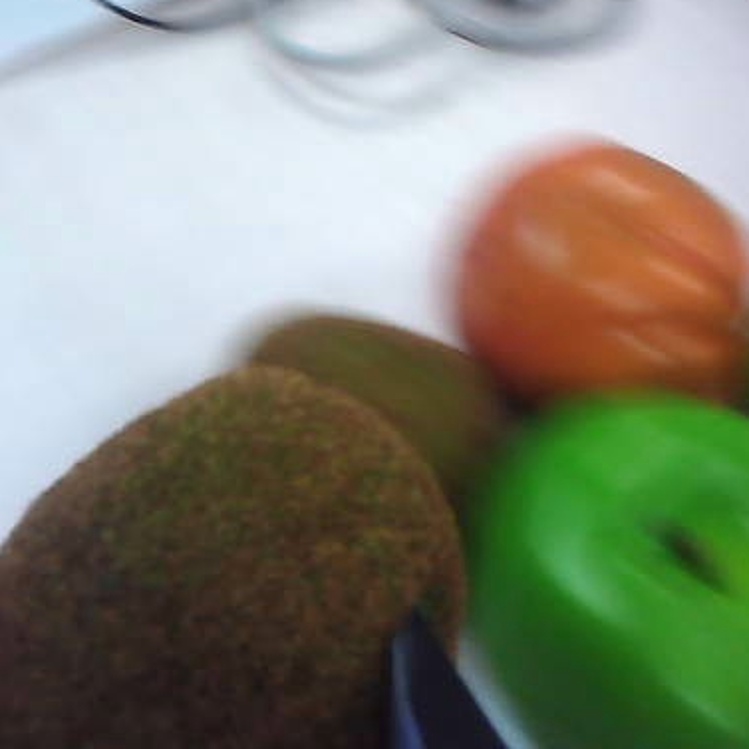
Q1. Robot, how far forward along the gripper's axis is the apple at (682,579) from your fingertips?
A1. Around 47 millimetres forward.

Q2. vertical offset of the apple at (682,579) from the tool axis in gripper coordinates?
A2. Shift 48 millimetres down.

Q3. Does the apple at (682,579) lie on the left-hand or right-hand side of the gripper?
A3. Should be right.

